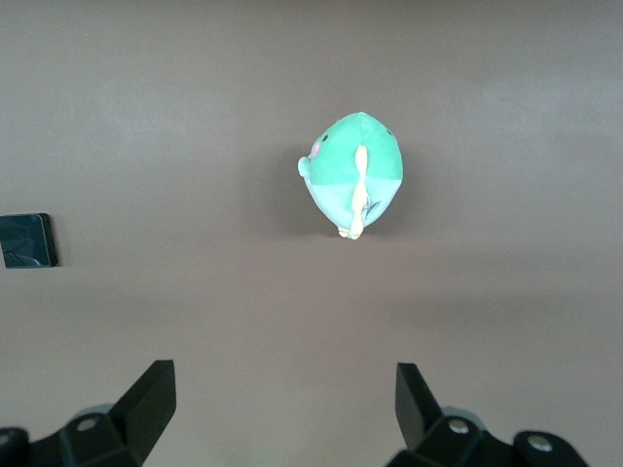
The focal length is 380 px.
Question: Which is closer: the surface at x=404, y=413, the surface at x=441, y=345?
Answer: the surface at x=404, y=413

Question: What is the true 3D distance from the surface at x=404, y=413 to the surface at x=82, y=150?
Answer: 606 millimeters

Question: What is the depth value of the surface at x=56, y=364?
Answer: 629 millimeters

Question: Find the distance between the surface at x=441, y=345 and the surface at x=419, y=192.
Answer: 252 millimeters

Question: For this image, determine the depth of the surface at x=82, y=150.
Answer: 566 millimeters

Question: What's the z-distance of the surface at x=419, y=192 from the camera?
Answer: 565 millimeters

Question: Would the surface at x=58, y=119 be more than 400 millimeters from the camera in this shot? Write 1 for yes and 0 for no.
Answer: 1

